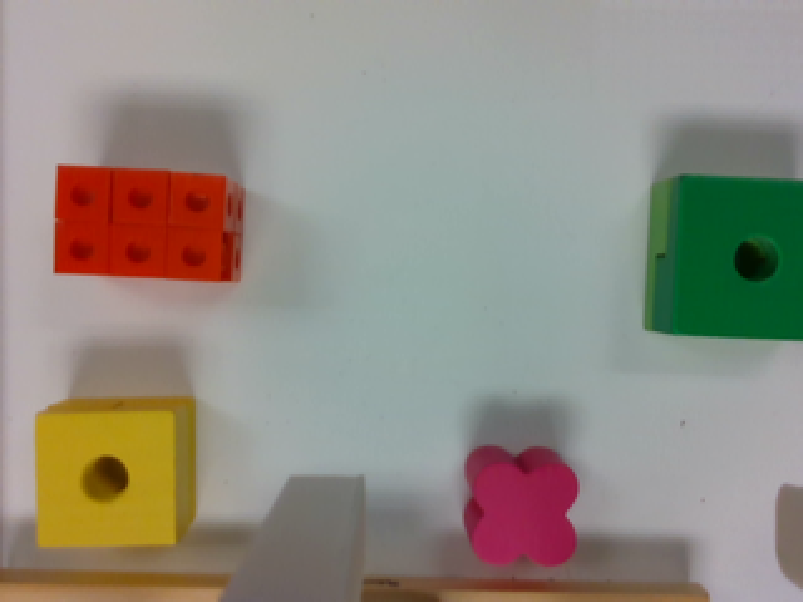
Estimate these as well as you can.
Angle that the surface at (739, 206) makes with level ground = 1 deg
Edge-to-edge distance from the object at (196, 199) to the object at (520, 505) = 12.6 cm
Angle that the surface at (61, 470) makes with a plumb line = 87 deg
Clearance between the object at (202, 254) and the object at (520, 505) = 11.6 cm
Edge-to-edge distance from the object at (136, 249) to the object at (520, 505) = 13.4 cm
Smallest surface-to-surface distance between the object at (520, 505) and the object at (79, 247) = 15.1 cm
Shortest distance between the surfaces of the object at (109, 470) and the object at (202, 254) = 4.9 cm
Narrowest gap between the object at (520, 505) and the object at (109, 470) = 10.6 cm
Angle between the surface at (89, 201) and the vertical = 88 deg
